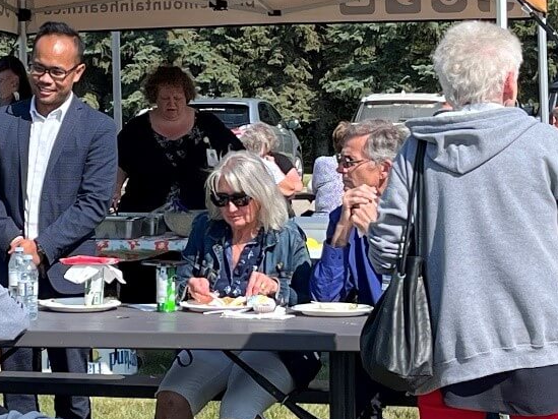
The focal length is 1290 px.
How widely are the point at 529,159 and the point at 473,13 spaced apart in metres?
6.30

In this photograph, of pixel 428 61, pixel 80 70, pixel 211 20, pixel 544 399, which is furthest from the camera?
pixel 428 61

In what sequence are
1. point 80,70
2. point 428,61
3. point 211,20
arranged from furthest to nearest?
point 428,61, point 211,20, point 80,70

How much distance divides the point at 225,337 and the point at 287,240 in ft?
2.68

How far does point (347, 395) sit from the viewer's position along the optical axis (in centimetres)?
413

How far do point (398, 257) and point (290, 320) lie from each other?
993mm

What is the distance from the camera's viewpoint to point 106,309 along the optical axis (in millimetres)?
4454

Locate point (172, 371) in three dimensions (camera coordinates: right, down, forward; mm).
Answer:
(-383, 581, 4658)

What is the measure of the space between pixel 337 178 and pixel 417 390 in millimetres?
4976

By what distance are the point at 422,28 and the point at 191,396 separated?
83.1 ft

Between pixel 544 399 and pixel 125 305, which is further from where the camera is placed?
pixel 125 305

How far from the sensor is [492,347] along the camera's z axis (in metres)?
3.13

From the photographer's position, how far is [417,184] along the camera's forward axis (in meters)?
3.22

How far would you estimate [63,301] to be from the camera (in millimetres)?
4602

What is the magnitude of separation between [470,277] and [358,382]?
1.40m

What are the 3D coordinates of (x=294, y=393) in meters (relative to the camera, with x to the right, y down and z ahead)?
(0.05, 0.63, 4.50)

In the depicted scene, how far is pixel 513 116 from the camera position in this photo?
3137mm

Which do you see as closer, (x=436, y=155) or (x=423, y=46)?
(x=436, y=155)

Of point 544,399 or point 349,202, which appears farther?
point 349,202

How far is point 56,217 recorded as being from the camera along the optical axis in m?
5.00

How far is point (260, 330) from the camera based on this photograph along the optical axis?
396 cm

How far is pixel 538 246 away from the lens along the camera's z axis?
3128 mm

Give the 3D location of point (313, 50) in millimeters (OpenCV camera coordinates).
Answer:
(875, -4023, 32680)
